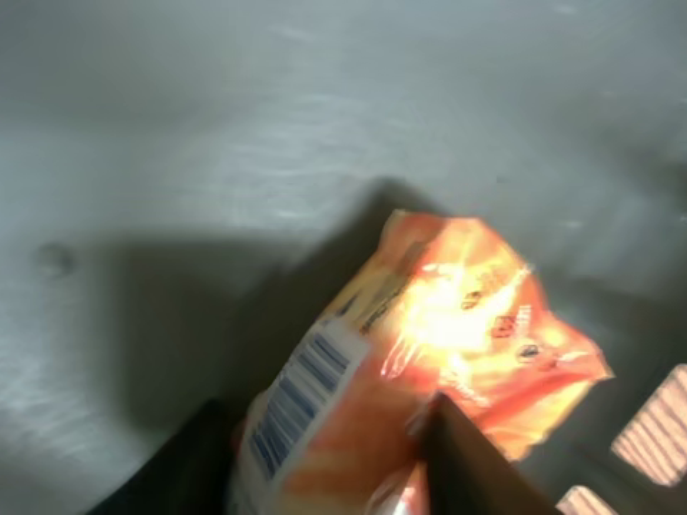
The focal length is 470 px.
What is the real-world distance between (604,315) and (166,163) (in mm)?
105

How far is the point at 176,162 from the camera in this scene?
0.081 m

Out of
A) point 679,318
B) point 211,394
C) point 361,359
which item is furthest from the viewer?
point 679,318

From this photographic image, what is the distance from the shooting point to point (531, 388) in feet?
0.274

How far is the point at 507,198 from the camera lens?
3.99 inches

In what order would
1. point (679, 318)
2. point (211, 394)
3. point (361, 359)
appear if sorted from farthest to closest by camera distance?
point (679, 318) → point (211, 394) → point (361, 359)

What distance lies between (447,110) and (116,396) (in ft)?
0.281

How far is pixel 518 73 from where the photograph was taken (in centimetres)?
9.6

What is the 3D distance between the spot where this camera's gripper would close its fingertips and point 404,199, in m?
0.049

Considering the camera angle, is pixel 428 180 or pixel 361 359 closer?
pixel 361 359

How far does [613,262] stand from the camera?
113 mm

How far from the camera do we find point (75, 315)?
81 millimetres

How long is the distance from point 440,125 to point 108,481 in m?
0.098

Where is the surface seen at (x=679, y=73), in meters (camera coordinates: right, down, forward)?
(0.074, -0.041, 0.106)

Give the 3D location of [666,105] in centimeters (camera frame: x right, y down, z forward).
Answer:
(7.2, -3.4, 10.7)

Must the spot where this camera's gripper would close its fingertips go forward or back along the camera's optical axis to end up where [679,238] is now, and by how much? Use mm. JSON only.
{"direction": "forward", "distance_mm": 21}

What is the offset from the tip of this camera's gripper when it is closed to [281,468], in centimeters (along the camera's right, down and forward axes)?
(-0.3, -0.2, -2.5)

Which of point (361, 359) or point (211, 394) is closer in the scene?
point (361, 359)

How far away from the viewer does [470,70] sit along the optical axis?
9.3 cm

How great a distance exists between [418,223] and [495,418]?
0.119ft

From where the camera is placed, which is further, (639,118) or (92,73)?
(639,118)

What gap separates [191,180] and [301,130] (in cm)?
2.2

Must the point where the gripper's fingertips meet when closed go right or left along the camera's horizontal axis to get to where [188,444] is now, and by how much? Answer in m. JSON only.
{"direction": "left", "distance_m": 0.018}

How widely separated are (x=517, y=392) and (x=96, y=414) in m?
0.079

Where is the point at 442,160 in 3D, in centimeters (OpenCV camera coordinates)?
(2.0, -2.0, 9.5)

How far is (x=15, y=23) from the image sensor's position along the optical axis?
0.225ft

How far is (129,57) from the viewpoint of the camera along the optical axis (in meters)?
0.074
